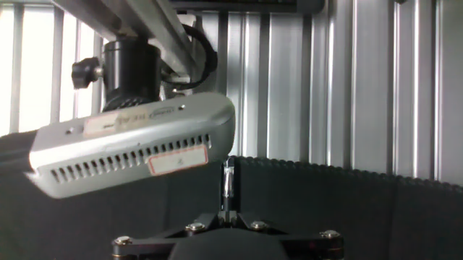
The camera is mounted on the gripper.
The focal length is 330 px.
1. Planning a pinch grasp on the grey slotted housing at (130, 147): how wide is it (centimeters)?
3.0 cm, roughly.
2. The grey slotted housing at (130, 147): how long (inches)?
Maybe 3.1 in.
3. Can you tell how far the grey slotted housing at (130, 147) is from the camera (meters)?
It's about 0.126 m away.
